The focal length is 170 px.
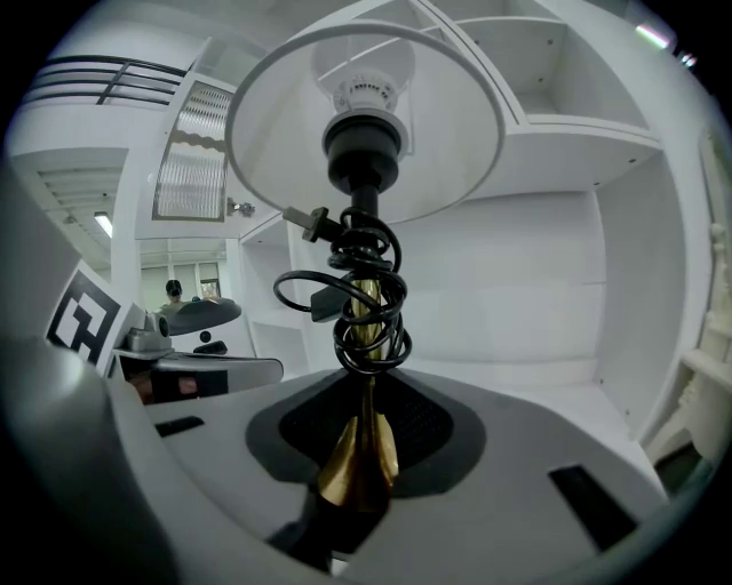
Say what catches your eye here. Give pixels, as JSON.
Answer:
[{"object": "brass stem", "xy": [361, 451]}, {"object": "white shade", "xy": [275, 126]}, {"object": "black cord", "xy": [390, 310]}]

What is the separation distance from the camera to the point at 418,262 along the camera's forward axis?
1.493 feet

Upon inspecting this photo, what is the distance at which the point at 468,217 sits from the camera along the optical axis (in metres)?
0.372

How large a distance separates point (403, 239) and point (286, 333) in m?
0.503

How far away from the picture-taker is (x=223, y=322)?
69.1 cm

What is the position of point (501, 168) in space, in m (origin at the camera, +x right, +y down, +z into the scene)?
(0.216, -0.196, 0.203)

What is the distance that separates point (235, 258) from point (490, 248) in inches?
59.55

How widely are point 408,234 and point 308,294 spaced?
1.000 feet

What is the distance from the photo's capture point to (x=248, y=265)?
0.472 m

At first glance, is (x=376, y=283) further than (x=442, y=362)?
No

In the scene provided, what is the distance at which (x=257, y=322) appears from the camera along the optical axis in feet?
1.476

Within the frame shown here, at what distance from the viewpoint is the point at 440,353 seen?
45.2 cm

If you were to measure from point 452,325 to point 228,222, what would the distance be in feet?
2.332

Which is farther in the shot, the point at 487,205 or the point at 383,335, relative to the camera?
the point at 487,205

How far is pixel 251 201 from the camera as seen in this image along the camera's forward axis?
477 millimetres

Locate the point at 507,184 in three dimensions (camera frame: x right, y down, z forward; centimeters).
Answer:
(27.3, -20.6, 25.3)

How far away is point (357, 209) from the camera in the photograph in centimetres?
9.7

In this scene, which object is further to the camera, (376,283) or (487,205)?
(487,205)
